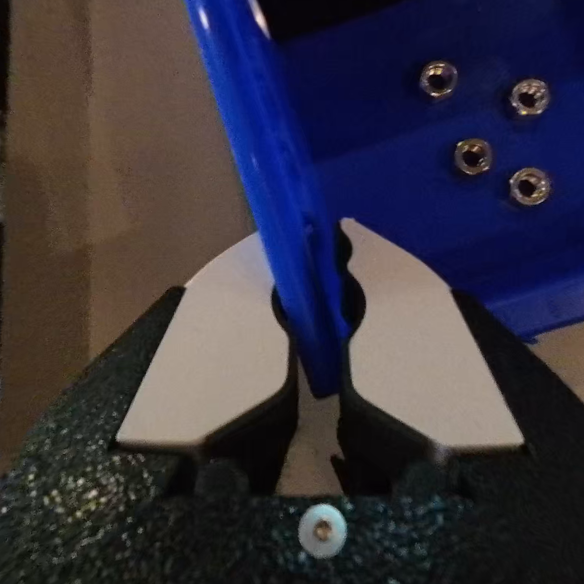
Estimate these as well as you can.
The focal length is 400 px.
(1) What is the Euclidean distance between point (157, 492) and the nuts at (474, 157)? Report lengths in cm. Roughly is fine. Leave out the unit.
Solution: 18
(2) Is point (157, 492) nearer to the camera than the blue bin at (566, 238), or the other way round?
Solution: point (157, 492)
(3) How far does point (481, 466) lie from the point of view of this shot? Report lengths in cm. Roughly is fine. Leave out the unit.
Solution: 6
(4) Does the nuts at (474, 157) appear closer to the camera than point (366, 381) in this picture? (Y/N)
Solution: N.
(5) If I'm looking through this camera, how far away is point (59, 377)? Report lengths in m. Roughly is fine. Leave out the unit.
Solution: 0.21
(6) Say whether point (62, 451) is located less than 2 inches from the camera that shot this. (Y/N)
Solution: N.
